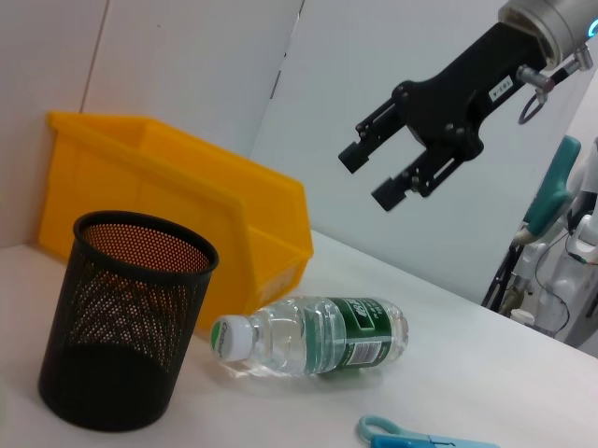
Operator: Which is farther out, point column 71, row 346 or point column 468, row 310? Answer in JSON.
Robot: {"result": "point column 468, row 310"}
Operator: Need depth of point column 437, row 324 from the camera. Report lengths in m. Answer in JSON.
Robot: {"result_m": 0.665}
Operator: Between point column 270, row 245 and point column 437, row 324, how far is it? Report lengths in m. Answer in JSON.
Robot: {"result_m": 0.240}
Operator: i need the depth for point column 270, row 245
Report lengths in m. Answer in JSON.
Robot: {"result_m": 0.554}
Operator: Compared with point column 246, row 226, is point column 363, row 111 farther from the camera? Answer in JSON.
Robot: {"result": true}
